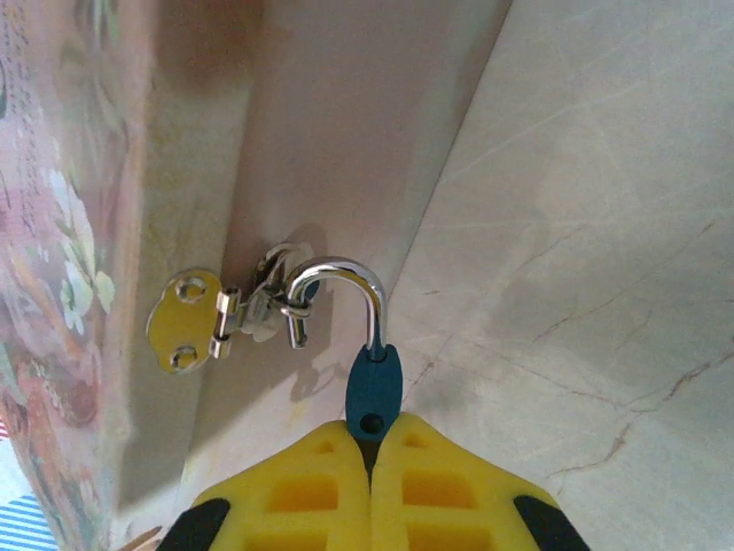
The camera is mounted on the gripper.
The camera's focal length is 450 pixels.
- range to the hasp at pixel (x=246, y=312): 8.6 cm
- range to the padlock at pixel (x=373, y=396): 9.3 cm
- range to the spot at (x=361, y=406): 9.2 cm
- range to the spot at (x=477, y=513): 5.9 cm
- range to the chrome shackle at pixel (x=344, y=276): 8.6 cm
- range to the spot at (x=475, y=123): 11.8 cm
